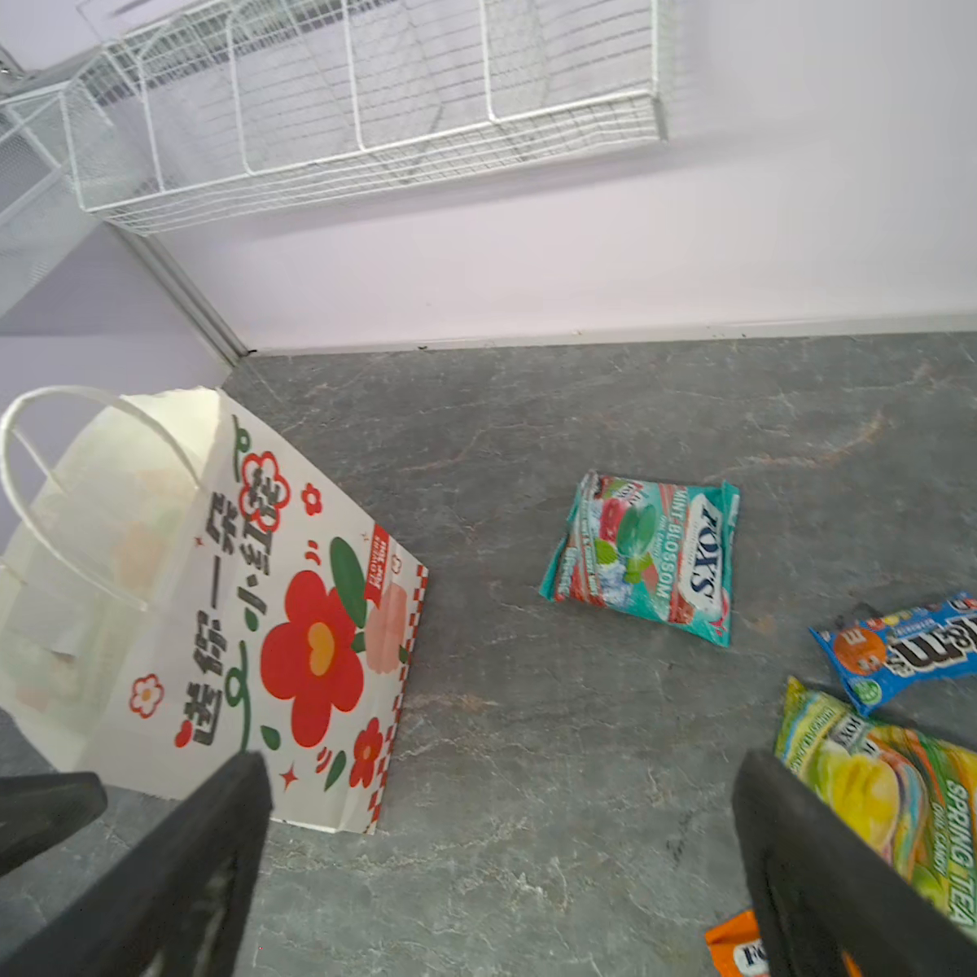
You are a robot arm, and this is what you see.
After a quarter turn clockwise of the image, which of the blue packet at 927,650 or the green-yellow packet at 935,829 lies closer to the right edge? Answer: the blue packet
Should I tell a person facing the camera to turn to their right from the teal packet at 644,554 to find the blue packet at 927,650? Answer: no
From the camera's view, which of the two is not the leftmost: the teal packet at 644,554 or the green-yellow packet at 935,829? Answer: the green-yellow packet
